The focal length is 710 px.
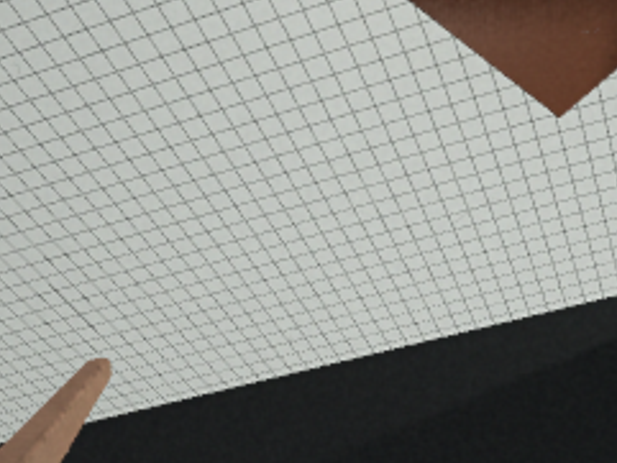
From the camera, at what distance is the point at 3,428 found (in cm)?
42.3

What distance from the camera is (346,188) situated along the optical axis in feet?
0.93

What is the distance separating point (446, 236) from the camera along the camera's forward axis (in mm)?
298

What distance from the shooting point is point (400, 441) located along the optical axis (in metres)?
2.19
